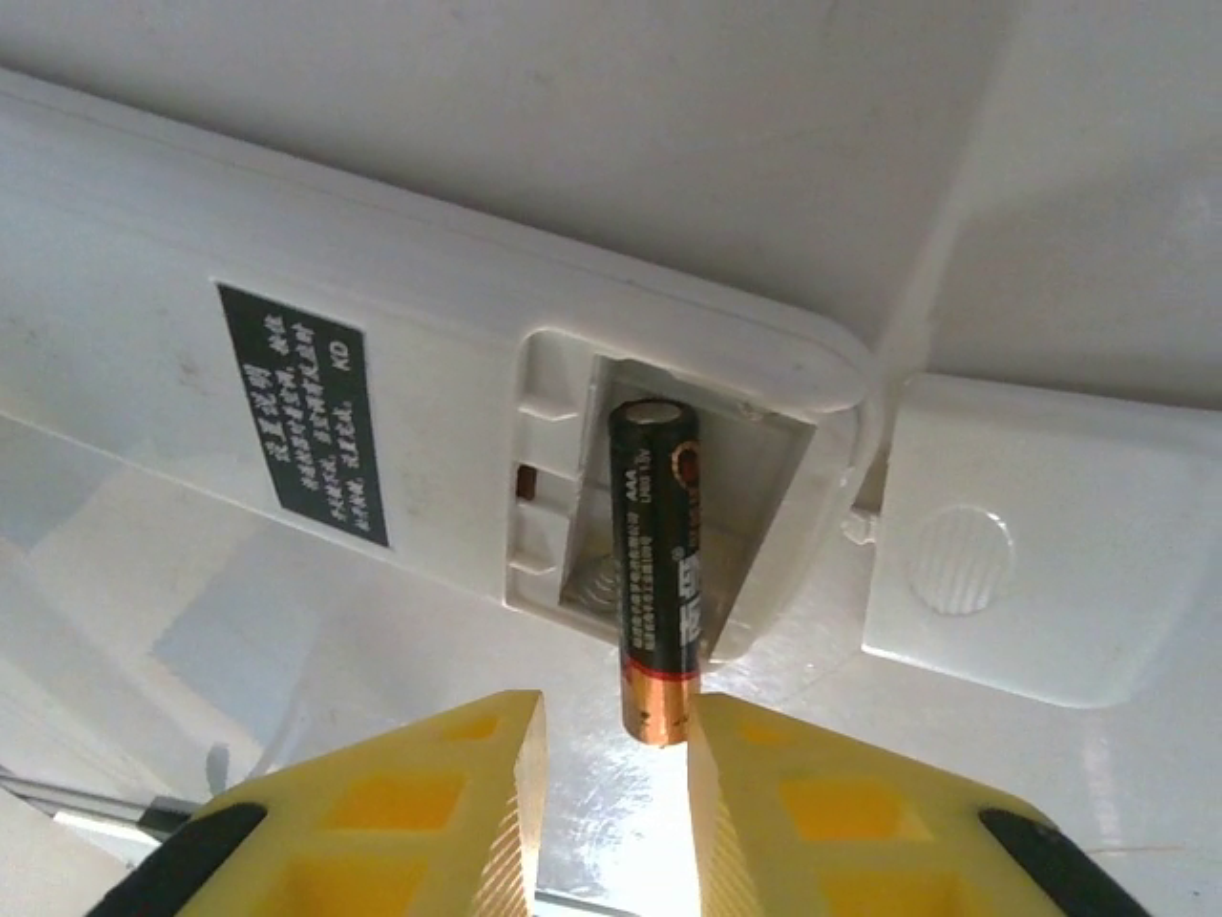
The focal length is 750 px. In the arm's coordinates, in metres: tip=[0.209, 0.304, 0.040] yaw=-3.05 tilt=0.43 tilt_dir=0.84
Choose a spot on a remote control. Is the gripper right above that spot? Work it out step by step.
Remote control: pixel (287, 249)
Where the gripper would land: (622, 713)
Offset right in the image ≈ -0.036 m
Offset up in the image ≈ 0.055 m
Image right, in the arm's axes = (cos(yaw), sin(yaw)) = (cos(-3.05), sin(-3.05)) = (-0.996, -0.091)
Image up, in the arm's axes = (-sin(yaw), cos(yaw)) = (0.091, -0.996)
Move = offset right × image right + offset up × image up = -0.036 × (-0.996, -0.091) + 0.055 × (0.091, -0.996) = (0.041, -0.052) m
New position = tip + move = (0.209, 0.304) + (0.041, -0.052) = (0.250, 0.252) m
Distance to move = √(0.041² + (-0.052)²) = 0.066 m
Lined up (within 0.02 m)? 0.066 ≥ 0.02, so no
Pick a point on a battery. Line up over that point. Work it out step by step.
Battery: pixel (655, 554)
Where the gripper would land: (622, 713)
Offset right in the image ≈ 0.001 m
Offset up in the image ≈ 0.024 m
Image right, in the arm's axes = (cos(yaw), sin(yaw)) = (cos(-3.05), sin(-3.05)) = (-0.996, -0.091)
Image up, in the arm's axes = (-sin(yaw), cos(yaw)) = (0.091, -0.996)
Move = offset right × image right + offset up × image up = 0.001 × (-0.996, -0.091) + 0.024 × (0.091, -0.996) = (0.001, -0.024) m
New position = tip + move = (0.209, 0.304) + (0.001, -0.024) = (0.210, 0.280) m
Distance to move = √(0.001² + (-0.024)²) = 0.024 m
Lined up to begin with (within 0.02 m)? 0.024 ≥ 0.02, so no
